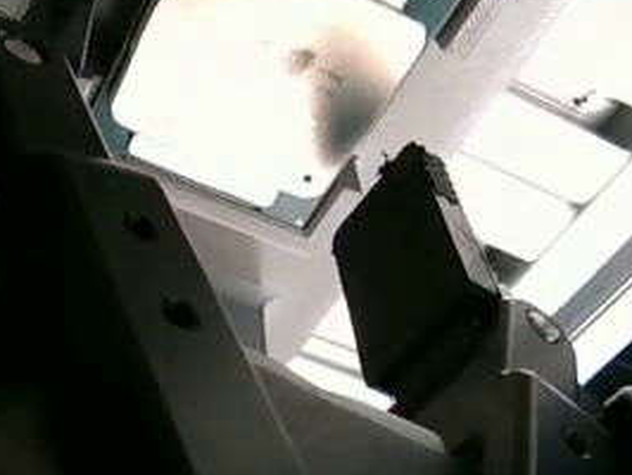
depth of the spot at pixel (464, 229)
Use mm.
148 millimeters from the camera.
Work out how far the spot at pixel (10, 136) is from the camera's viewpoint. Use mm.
About 97 millimeters.
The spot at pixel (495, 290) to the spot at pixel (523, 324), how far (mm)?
8 millimeters or so.
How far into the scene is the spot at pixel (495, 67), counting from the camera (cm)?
The camera is 17.6 centimeters from the spot at pixel (495, 67).
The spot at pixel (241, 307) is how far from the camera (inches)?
It's 8.0 inches away.
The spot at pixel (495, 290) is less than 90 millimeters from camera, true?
No.
